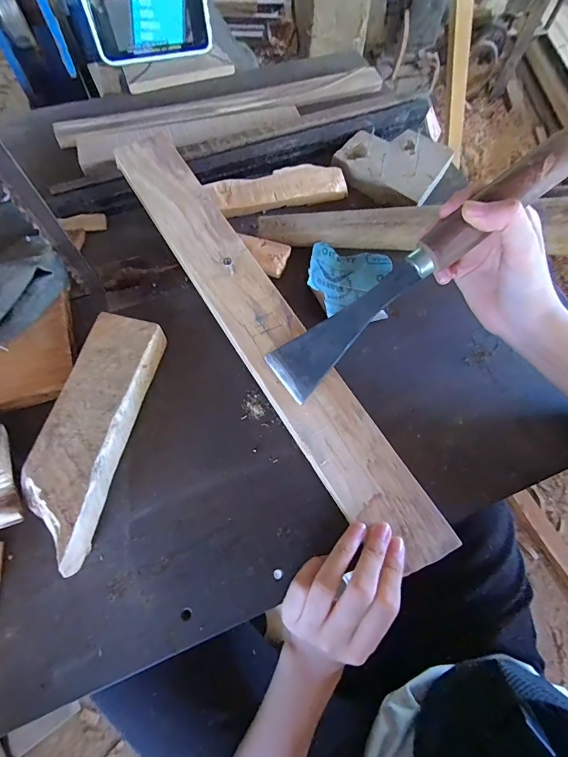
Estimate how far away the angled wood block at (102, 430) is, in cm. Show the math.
Edges: (157, 323), (63, 578)
Physical span ≈ 21.8 cm
Apparent span = √((157 - 63)² + (578 - 323)²) = 272 px
Focal length ≈ 370 px
Depth = focal length × physical span / apparent span = 370 × 21.8 / 272 = 29.7 cm
